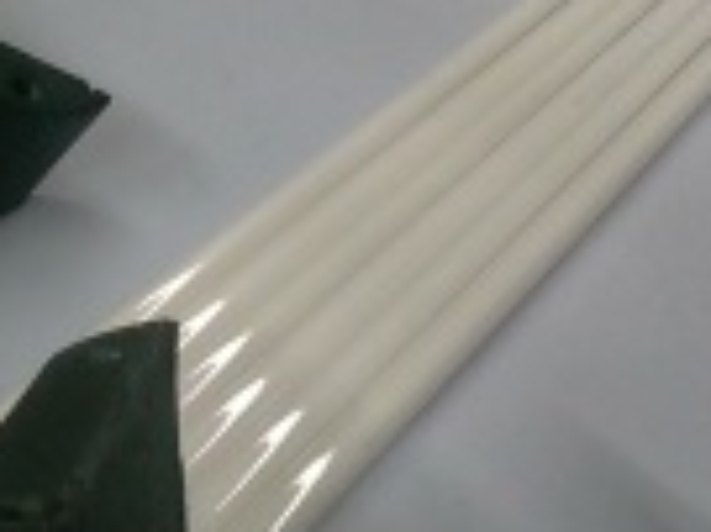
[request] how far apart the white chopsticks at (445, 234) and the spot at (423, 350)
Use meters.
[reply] 0.016
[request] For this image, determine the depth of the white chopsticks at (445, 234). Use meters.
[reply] 0.135
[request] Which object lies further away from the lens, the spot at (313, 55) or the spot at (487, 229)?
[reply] spot at (313, 55)
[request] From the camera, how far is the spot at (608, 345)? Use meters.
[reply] 0.128
